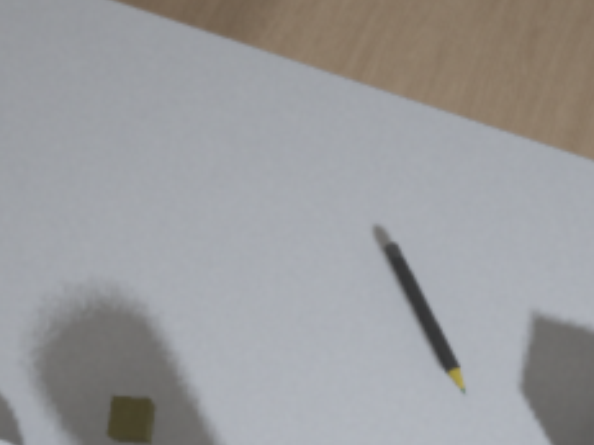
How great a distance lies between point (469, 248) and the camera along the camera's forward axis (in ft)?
1.635

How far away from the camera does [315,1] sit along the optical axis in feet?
5.854

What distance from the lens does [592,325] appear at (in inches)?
18.90

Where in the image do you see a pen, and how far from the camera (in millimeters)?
[425,315], 469 millimeters

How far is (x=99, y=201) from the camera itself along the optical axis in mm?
503

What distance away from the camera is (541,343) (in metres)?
0.474

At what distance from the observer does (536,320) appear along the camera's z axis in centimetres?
48.0

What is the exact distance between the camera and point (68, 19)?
568 mm

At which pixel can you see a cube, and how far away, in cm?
[132, 420], 42.1 cm

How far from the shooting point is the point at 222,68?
0.552 m
